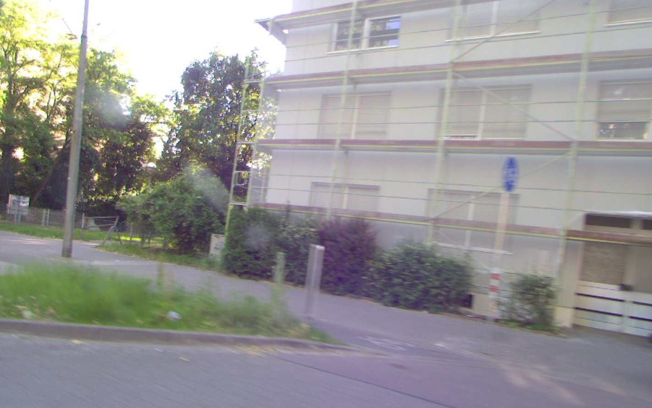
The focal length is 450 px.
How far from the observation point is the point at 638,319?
441 inches

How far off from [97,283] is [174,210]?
412 inches

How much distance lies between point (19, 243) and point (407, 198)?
13.9m

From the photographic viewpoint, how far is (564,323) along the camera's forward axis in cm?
1122

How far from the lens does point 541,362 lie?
7526 mm

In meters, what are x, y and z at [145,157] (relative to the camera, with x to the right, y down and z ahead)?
(-15.86, -3.91, 39.77)

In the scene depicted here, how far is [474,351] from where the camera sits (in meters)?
7.74

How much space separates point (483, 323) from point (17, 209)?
77.7 ft

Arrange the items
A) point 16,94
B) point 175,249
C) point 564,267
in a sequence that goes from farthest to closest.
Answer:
point 16,94, point 175,249, point 564,267

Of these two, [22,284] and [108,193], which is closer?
[22,284]

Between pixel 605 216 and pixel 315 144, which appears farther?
pixel 315 144

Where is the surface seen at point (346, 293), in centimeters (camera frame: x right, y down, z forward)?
(56, 237, 1229)

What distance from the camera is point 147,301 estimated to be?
6.38m

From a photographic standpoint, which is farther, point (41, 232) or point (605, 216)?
point (41, 232)

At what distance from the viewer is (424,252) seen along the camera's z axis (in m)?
12.0

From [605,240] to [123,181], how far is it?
3638 centimetres

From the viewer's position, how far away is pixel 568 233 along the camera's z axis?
1069 centimetres

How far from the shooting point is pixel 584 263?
11.9m

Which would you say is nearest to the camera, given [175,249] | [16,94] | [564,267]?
[564,267]

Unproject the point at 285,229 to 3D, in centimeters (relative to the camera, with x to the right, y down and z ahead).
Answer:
(-128, 75, 1395)

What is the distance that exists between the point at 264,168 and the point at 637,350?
10881 mm

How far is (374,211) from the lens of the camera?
14.0 metres

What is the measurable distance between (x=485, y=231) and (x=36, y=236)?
18.6 meters
